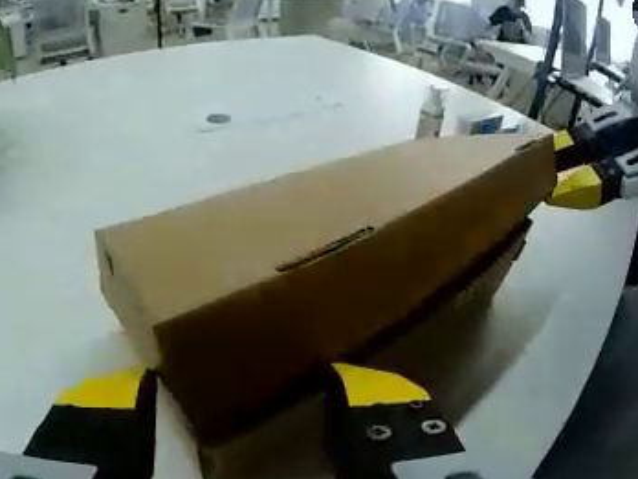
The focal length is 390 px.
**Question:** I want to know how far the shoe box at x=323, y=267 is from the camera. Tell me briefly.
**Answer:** About 4.5 inches from the camera.

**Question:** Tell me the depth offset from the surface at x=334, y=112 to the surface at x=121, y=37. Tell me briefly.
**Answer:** Roughly 69.5 inches farther from the camera.

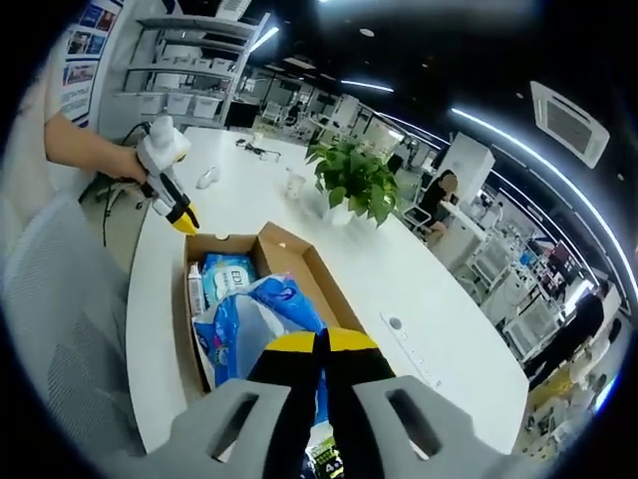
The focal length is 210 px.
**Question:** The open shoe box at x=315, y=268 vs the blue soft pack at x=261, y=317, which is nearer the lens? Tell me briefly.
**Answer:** The blue soft pack is closer to the camera.

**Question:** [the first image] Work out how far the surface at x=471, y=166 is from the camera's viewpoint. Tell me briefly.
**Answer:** It's 7.6 inches away.

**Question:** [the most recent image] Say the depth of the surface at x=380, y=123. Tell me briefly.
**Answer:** I'd estimate 222.8 inches.

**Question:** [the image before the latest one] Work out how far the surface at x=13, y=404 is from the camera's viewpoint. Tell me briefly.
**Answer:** It's roughly 7.3 inches from the lens.

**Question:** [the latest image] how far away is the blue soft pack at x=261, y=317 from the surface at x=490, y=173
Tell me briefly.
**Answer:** ~267.6 inches

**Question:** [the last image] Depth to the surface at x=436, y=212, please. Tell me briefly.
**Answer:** That's 106.7 inches.

